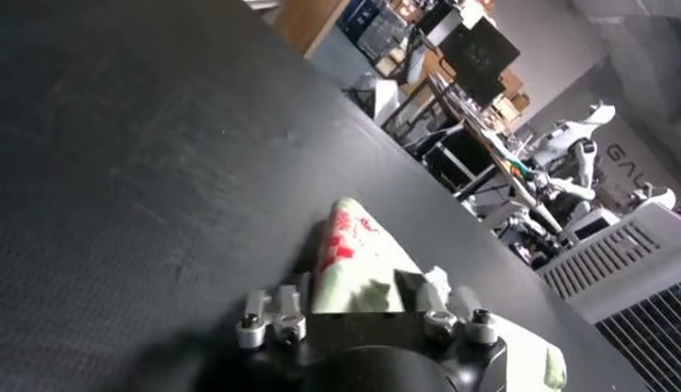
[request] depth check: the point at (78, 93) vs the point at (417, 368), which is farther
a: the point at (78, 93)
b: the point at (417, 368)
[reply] a
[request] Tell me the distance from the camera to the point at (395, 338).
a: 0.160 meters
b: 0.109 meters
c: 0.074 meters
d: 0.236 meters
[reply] a
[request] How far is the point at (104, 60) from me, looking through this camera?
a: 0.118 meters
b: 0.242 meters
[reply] b
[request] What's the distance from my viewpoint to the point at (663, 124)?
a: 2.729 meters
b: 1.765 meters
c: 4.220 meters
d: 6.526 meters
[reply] d
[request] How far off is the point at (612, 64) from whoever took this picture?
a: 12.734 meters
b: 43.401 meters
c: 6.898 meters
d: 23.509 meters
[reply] c
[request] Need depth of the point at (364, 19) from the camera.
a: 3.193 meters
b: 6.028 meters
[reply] b
